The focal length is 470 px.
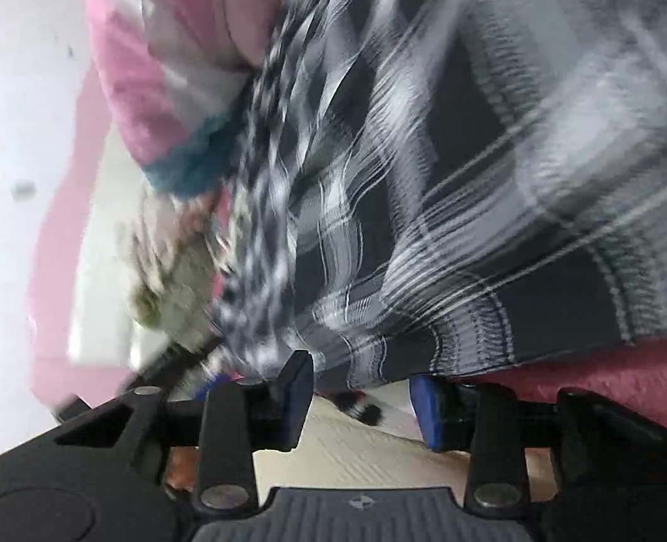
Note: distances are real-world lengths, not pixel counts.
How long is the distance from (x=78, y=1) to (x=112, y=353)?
151.6cm

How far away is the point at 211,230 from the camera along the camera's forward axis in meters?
1.062

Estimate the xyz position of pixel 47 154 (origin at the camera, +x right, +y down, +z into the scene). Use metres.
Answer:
(-0.962, -0.373, 1.322)

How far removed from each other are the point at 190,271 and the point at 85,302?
39.9 centimetres

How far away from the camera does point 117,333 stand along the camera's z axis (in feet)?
3.818

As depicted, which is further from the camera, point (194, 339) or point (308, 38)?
point (194, 339)

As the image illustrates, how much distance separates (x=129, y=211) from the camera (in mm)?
1037

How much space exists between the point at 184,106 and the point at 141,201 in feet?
1.510

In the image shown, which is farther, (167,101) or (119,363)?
(119,363)

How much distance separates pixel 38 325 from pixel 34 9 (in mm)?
1407

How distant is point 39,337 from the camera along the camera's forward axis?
111.9cm

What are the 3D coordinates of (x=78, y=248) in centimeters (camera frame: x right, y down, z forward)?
(-74.4, -5.7, 122.0)

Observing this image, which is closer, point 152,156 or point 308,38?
point 308,38

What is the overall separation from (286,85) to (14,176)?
1.398 m

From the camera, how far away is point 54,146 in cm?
133.7

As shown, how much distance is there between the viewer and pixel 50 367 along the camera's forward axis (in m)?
1.101

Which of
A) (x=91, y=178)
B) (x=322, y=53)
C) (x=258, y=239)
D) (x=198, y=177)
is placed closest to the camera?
(x=322, y=53)

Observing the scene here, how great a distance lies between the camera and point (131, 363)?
45.15 inches

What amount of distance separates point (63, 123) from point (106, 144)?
234 mm

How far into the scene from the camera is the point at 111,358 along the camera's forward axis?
1140 mm

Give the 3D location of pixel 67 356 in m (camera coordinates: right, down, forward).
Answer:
(-0.730, 0.238, 1.119)

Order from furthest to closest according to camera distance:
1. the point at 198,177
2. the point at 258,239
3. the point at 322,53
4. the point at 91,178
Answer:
the point at 91,178 → the point at 198,177 → the point at 258,239 → the point at 322,53

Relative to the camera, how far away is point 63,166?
1321 millimetres
